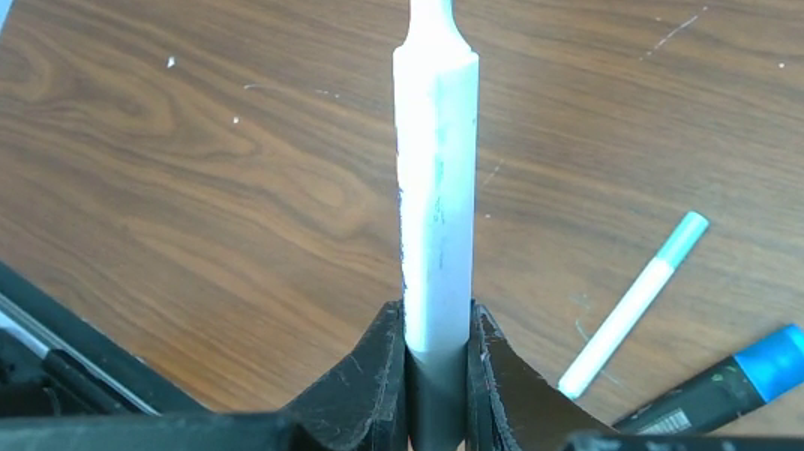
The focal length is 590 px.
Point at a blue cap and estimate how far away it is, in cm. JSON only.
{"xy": [783, 360], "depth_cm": 27.8}
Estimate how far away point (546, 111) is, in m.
0.350
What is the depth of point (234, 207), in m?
0.425
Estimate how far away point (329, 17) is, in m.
0.415
